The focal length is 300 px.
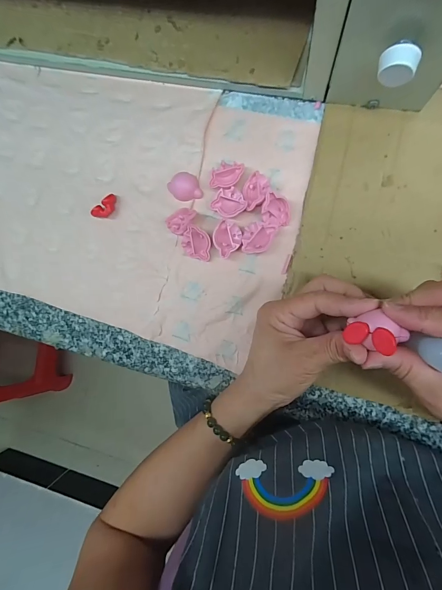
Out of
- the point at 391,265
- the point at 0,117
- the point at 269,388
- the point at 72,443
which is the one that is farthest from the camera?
the point at 72,443

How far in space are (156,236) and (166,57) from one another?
0.585 feet

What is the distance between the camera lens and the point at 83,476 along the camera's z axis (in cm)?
118.5

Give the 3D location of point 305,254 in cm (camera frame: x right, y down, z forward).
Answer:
(8.1, -3.9, 29.1)

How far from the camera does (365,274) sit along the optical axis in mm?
282

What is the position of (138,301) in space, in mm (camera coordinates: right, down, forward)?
(-88, 6, 324)

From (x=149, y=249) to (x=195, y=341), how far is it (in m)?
0.109

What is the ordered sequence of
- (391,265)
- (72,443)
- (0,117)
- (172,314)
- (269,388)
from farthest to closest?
(72,443) > (0,117) > (172,314) > (391,265) > (269,388)

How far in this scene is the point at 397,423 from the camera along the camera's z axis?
28.3 centimetres

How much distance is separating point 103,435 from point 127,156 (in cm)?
119.3

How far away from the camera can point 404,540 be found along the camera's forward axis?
17.6 cm

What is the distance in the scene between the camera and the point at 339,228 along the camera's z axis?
0.936 ft

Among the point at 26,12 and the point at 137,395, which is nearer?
the point at 26,12

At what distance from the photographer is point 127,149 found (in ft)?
1.072

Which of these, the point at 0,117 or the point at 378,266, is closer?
the point at 378,266

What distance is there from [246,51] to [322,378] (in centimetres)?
32.1

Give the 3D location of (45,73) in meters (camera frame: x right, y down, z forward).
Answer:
(-0.202, -0.255, 0.348)

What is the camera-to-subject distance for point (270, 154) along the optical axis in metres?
0.303

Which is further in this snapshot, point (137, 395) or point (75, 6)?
point (137, 395)

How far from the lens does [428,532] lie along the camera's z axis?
0.583 ft

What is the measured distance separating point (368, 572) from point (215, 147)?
0.347 metres

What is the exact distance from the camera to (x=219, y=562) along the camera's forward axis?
179 mm

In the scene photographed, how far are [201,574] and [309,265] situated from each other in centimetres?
24.2
